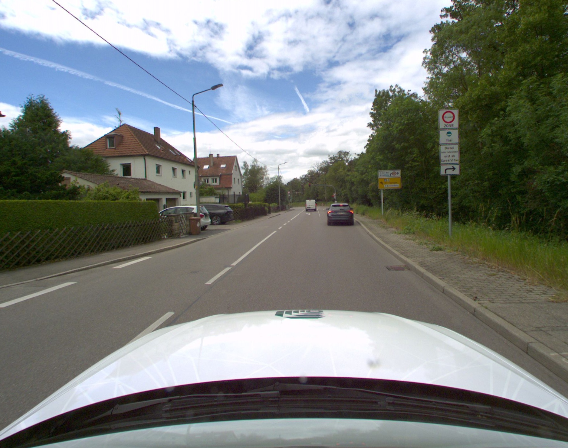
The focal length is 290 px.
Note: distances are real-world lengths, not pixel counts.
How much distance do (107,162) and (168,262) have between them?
27.1 metres

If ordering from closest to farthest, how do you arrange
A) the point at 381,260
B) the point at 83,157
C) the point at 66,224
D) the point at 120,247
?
the point at 381,260
the point at 66,224
the point at 120,247
the point at 83,157

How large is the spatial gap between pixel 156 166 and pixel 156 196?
1077cm

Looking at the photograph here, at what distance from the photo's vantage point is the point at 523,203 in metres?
13.5

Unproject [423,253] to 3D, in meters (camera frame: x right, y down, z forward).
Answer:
(3.86, 0.80, 8.06)

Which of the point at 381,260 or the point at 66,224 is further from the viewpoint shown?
the point at 66,224

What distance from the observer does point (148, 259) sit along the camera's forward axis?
968 centimetres

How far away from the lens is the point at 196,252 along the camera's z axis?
34.5 feet

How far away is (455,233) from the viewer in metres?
8.27

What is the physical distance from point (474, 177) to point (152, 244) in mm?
17607

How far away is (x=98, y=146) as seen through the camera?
103 ft

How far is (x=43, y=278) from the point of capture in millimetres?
7321

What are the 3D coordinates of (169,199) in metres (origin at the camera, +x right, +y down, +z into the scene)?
(-9.44, -2.06, 24.54)

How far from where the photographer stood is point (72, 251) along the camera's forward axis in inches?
380

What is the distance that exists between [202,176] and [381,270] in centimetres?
5751

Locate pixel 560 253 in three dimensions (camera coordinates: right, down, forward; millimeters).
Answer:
(4407, 456, 4560)

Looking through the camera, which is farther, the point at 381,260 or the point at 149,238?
the point at 149,238

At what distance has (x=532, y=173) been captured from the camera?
12.8m

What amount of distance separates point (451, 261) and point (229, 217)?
1892 cm

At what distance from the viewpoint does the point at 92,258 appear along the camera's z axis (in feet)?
31.0

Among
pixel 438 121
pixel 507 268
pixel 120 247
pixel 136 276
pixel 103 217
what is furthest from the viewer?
pixel 120 247

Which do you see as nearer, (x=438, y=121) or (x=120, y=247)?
(x=438, y=121)

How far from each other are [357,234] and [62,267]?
439 inches
